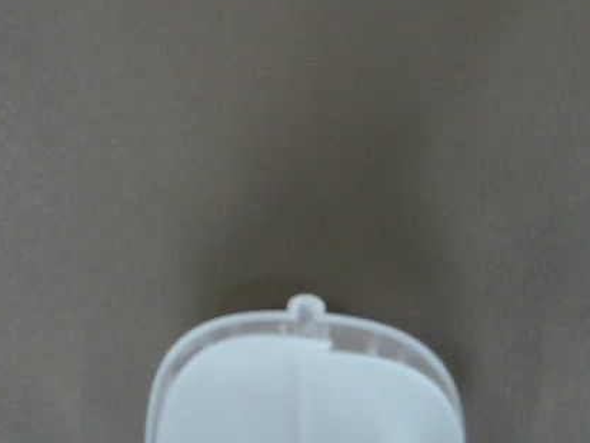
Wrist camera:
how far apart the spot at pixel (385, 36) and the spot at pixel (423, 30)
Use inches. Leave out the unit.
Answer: 0.2
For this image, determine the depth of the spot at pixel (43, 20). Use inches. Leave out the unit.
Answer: 3.8
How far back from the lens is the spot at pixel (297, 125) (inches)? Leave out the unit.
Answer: 4.2
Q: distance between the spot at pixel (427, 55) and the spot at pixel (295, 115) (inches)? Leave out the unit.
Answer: 0.9
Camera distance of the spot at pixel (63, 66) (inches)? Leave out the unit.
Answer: 4.0
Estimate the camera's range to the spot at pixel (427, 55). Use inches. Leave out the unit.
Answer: 4.0
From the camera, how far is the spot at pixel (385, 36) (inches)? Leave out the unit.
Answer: 3.9
